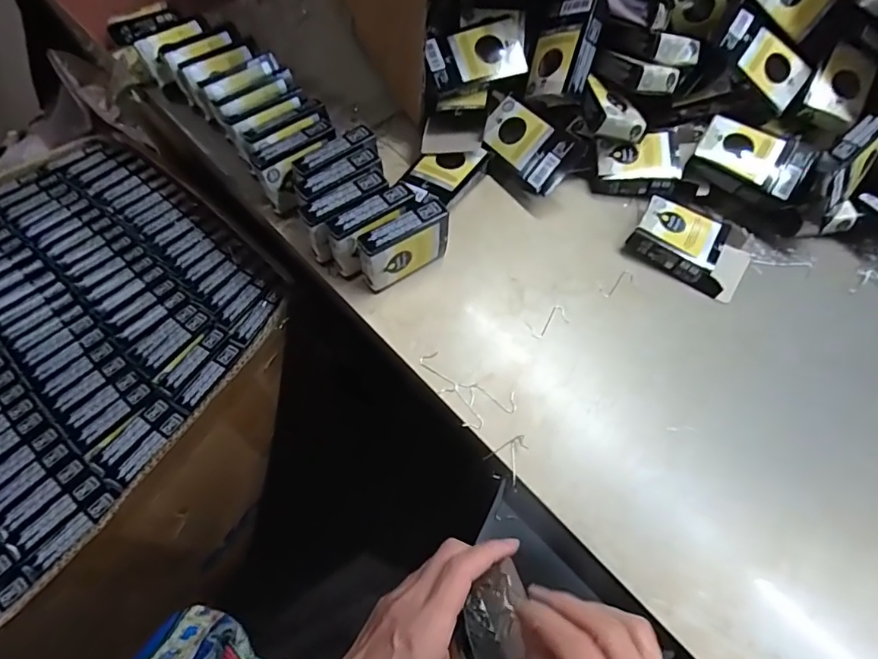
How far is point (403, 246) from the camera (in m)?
0.397
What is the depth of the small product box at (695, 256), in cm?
44.3
